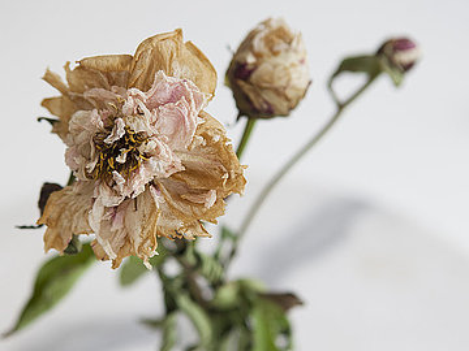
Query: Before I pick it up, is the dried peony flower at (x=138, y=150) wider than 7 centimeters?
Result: yes
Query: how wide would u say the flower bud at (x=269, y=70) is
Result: around 3.5 centimeters
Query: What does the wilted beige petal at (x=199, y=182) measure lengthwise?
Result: around 4.6 centimeters
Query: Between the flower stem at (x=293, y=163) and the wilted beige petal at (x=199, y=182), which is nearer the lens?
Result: the wilted beige petal
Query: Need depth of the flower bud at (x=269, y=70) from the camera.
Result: around 56.0 centimeters
